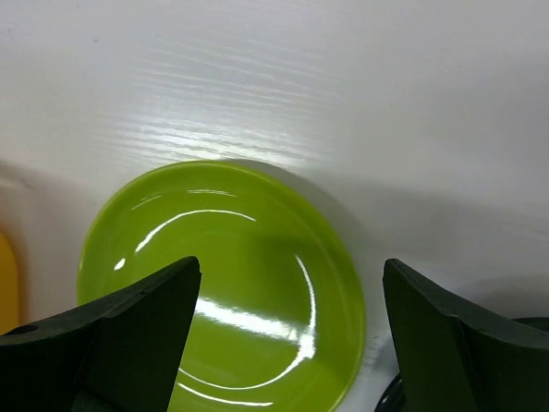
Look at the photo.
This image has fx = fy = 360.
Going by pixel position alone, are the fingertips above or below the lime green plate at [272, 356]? Above
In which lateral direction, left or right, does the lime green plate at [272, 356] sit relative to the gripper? Left
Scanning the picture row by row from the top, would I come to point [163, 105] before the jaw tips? Yes
